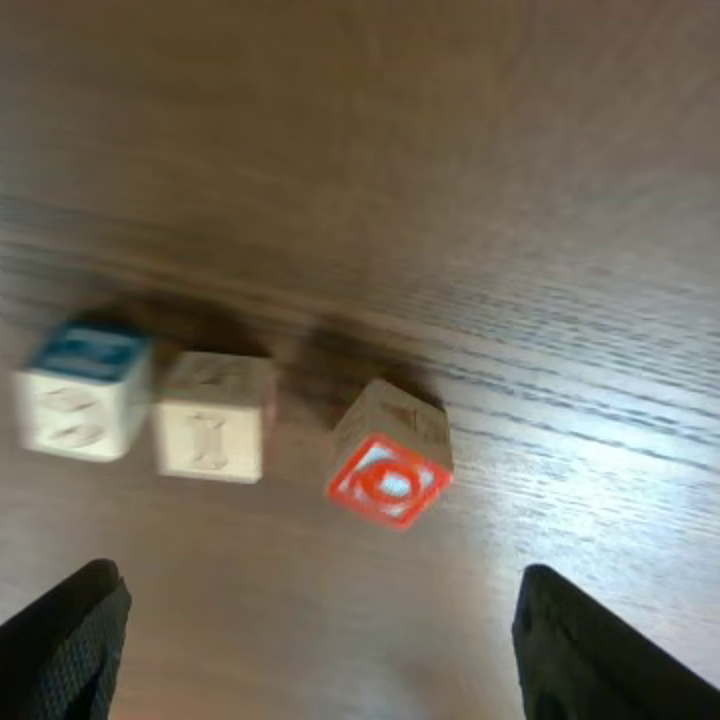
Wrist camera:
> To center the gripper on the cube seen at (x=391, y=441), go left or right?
right
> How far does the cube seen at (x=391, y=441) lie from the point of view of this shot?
roughly 0.184 m
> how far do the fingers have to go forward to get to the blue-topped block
roughly 0.103 m
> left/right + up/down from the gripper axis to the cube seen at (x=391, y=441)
right by 0.021 m, down by 0.027 m
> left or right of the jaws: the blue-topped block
left
